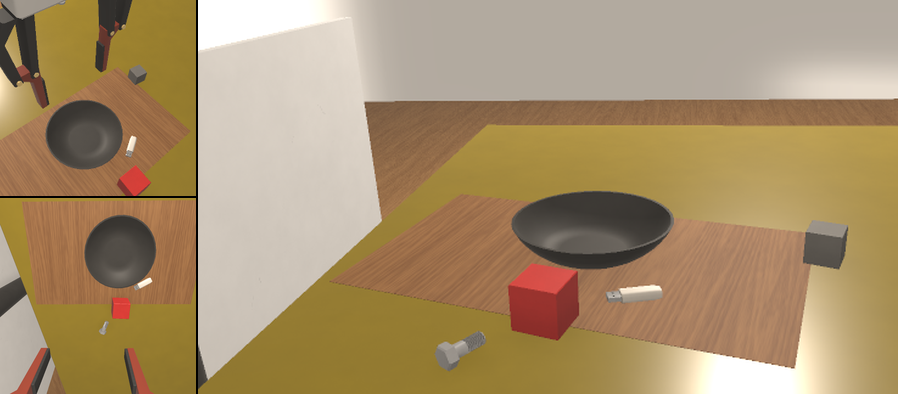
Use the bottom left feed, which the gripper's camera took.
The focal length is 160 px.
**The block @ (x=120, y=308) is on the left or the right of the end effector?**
right

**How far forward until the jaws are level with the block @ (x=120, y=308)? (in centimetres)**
26.6

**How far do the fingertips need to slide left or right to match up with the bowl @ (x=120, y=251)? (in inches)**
2.6 to the right

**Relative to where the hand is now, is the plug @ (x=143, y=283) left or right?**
right

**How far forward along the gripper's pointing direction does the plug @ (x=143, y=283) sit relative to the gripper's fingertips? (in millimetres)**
299

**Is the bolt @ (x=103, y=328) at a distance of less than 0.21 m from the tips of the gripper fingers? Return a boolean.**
False

